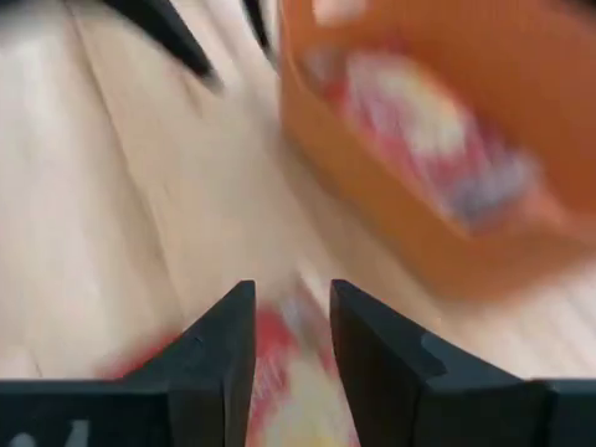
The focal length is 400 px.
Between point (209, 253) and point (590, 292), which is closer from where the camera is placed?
point (209, 253)

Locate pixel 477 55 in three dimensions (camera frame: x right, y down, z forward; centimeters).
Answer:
(13.5, -12.8, 31.8)

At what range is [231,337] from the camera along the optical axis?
0.232ft

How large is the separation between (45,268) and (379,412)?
24.6cm

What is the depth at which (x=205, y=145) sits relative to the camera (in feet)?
1.086

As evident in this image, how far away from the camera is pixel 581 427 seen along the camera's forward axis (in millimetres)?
38

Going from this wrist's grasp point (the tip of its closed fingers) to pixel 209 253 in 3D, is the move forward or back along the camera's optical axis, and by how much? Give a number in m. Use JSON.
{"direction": "forward", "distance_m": 0.163}

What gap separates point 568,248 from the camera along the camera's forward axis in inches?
8.35

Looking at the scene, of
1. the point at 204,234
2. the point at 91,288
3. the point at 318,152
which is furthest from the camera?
the point at 318,152

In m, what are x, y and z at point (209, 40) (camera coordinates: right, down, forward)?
(-0.095, -0.194, 0.419)

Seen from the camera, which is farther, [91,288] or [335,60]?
[335,60]

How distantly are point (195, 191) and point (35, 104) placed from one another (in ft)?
0.555

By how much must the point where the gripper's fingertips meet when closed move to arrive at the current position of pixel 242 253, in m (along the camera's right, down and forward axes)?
(-0.039, 0.002, 0.167)

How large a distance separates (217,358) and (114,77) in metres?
0.373

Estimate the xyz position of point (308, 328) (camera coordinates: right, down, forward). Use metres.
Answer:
(0.006, 0.063, 0.241)

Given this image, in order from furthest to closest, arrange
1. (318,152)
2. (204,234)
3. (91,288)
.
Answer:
(318,152), (204,234), (91,288)

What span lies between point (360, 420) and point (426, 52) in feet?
1.062

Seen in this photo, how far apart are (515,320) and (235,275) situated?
0.193m

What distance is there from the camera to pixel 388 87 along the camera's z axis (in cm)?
30.7

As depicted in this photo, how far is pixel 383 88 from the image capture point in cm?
30.5

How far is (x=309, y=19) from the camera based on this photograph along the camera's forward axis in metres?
0.292

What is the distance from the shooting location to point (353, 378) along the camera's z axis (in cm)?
8.8

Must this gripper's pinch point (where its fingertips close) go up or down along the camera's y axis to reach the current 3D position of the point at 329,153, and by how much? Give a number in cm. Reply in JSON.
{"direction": "up", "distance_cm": 7.2}

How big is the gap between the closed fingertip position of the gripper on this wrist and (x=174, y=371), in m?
0.055

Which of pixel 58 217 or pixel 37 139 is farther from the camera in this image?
pixel 37 139

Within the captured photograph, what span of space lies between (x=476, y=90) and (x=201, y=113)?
22.6 centimetres

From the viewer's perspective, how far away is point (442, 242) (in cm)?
25.2
